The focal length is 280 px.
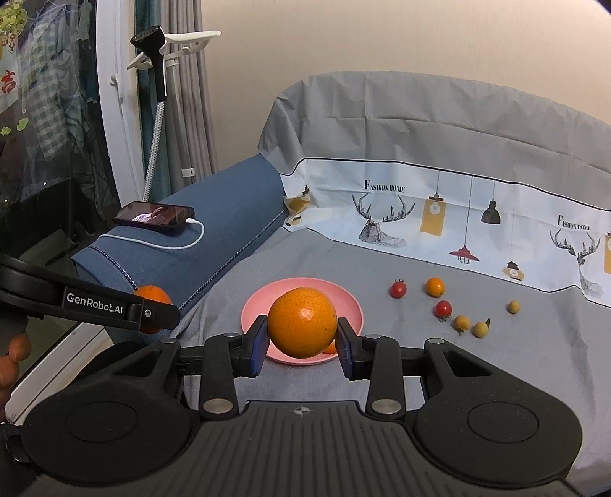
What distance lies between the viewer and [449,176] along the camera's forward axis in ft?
2.242

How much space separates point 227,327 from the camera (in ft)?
1.528

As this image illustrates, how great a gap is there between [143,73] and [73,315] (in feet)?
3.589

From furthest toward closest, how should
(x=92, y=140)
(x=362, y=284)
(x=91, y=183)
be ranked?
(x=91, y=183) > (x=92, y=140) > (x=362, y=284)

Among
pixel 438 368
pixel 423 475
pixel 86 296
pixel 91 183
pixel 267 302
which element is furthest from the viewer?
pixel 91 183

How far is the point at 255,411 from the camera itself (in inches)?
2.21

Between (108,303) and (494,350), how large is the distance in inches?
20.37

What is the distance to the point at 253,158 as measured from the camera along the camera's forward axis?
828 mm

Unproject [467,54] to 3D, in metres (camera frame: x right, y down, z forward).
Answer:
(0.522, -0.642, 0.625)

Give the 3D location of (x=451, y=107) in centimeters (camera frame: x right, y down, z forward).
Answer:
(40.7, -40.8, 62.8)

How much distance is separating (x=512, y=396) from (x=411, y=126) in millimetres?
780

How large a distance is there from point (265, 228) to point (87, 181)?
1.704 meters

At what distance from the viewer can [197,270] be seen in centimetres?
49.1

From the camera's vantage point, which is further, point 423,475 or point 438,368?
point 438,368

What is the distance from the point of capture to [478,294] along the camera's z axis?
512 millimetres

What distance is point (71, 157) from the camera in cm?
116.7

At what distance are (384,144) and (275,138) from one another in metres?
0.329

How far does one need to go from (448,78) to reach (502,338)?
0.691 metres

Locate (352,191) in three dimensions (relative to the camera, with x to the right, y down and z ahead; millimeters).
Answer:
(145, -191, 817)

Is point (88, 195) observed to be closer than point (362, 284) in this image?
No

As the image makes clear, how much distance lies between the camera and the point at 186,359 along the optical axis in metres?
0.088

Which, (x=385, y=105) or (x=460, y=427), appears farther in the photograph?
(x=385, y=105)

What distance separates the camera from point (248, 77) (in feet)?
3.139
